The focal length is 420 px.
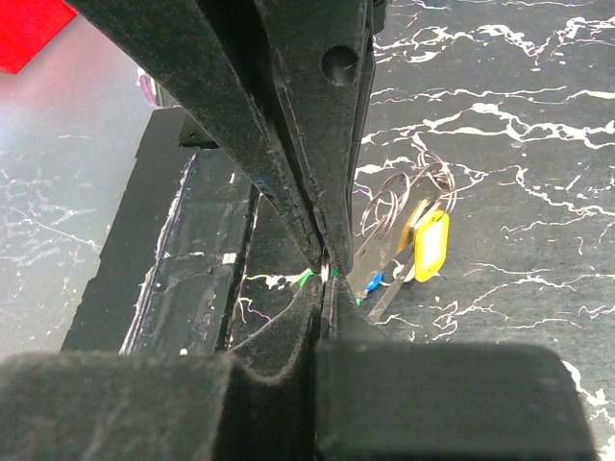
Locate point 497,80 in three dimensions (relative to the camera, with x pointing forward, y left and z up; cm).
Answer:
(35.0, -16.6, 13.1)

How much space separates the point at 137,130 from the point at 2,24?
24.3 centimetres

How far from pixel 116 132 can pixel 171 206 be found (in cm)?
13.2

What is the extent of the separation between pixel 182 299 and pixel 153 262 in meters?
0.04

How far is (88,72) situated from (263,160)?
49.6cm

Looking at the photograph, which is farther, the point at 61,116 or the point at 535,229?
the point at 61,116

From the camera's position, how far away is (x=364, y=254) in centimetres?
28.4

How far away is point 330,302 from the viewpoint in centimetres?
11.3

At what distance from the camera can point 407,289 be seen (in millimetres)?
272

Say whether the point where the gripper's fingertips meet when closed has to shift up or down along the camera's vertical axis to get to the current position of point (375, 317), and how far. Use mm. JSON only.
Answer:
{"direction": "down", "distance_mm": 37}

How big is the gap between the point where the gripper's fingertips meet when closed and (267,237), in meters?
0.18

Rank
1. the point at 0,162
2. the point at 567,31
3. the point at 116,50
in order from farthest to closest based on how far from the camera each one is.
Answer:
the point at 116,50 > the point at 0,162 > the point at 567,31

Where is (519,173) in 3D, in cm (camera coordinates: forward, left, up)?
(29.6, -15.8, 4.3)

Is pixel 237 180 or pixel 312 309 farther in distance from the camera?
pixel 237 180

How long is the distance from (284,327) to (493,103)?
31.9 centimetres

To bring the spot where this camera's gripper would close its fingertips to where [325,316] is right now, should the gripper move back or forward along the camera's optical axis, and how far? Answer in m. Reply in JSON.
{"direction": "back", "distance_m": 0.048}

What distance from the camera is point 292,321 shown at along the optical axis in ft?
0.33

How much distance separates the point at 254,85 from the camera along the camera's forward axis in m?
0.09

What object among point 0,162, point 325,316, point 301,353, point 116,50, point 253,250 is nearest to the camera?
point 301,353

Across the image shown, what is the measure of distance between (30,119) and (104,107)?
0.09 meters

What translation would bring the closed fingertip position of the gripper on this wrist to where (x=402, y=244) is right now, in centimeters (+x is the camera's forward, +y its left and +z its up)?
(12.4, -5.6, 1.0)

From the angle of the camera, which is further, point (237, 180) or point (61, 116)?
point (61, 116)

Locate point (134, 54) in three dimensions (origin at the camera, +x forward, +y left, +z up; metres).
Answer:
(0.083, 0.033, 0.034)

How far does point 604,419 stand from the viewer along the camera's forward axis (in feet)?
0.68

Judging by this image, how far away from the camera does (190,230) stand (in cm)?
34.6

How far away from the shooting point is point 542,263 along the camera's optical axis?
0.26 meters

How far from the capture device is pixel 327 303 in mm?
112
